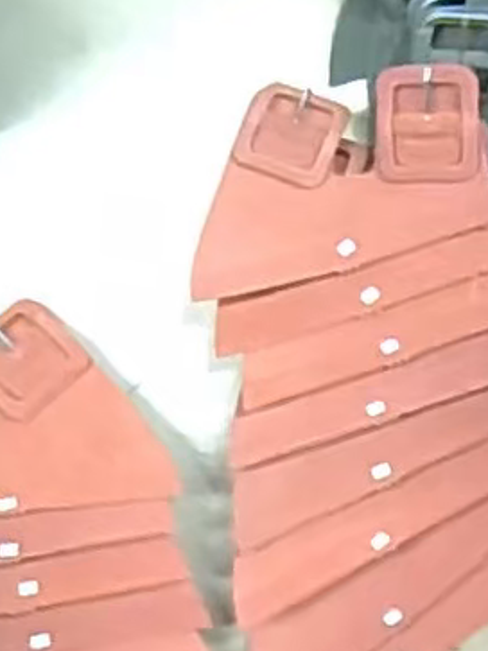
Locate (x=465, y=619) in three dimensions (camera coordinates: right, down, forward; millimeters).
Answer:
(108, 143, 537)

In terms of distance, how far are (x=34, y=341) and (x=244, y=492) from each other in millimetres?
120

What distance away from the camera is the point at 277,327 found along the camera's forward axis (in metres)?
0.52

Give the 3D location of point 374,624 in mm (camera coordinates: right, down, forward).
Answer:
(62, 142, 528)

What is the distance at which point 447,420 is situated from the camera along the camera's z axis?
1.710 feet

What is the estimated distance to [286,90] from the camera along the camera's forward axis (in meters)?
0.55

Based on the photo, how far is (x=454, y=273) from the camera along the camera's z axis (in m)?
0.52

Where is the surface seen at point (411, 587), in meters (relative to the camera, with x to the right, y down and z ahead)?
(0.080, 0.125, 0.529)

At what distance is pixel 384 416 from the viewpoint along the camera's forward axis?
0.52 metres

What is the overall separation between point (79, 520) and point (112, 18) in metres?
0.25

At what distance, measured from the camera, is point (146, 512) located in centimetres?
50.9

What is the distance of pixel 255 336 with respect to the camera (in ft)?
1.71

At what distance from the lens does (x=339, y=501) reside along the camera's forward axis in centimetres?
51.6

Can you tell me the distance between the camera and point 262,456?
20.20 inches

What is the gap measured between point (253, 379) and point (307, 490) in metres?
0.06
